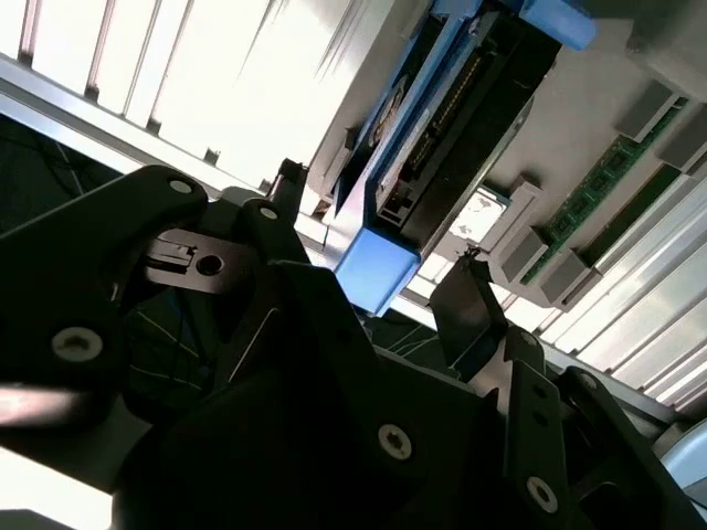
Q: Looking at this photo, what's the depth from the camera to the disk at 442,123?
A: Around 12.0 centimeters.
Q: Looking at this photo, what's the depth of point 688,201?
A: Around 28.7 centimeters.
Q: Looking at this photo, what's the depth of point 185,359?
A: Around 144.5 centimeters.
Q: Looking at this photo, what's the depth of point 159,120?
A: Around 27.4 centimeters.
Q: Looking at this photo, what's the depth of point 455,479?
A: Around 7.2 centimeters.
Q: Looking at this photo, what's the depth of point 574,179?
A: Around 27.7 centimeters.
